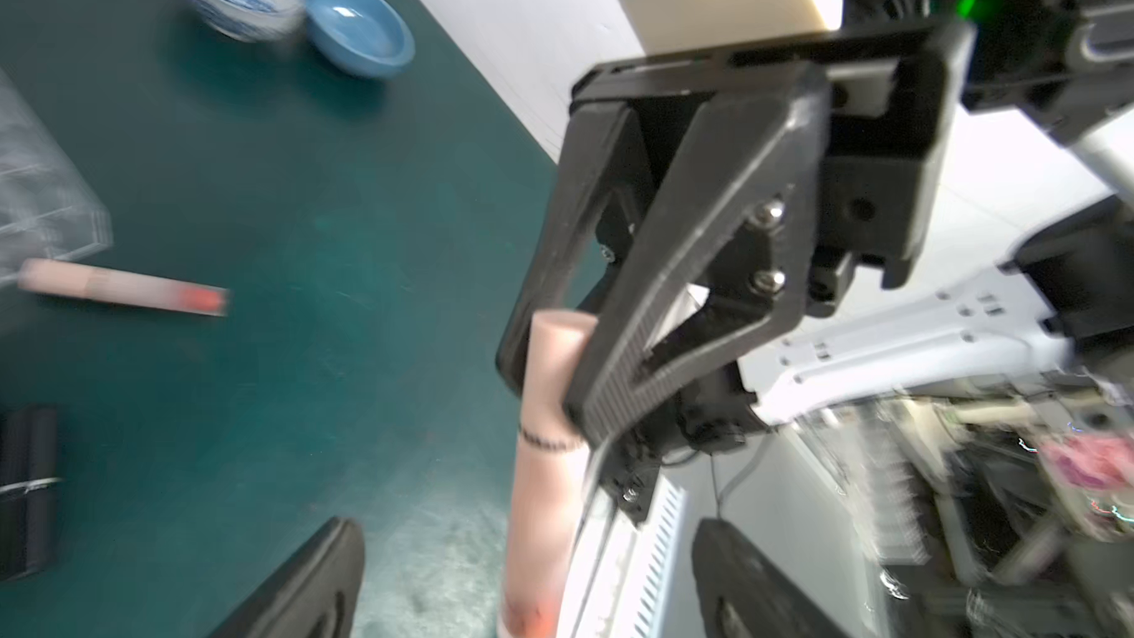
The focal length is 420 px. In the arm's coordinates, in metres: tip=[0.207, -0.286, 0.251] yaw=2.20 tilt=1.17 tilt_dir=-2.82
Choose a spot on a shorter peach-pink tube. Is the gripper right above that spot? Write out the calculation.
Shorter peach-pink tube: at (554, 451)
Going straight down, the gripper lands at: (303, 589)
Offset right in the picture ≈ 0.002 m
Offset up in the picture ≈ 0.018 m
Picture right, in the arm's axes = (cos(yaw), sin(yaw)) = (cos(2.20), sin(2.20)) = (-0.589, 0.808)
Picture up, in the arm's axes = (-sin(yaw), cos(yaw)) = (-0.808, -0.589)
Move = offset right × picture right + offset up × picture up = 0.002 × (-0.589, 0.808) + 0.018 × (-0.808, -0.589) = (-0.016, -0.009) m
Goal = tip + move = (0.207, -0.286) + (-0.016, -0.009) = (0.191, -0.295) m
Distance to move = √((-0.016)² + (-0.009)²) = 0.018 m
Lined up (within 0.02 m)? 0.018 < 0.02, so yes
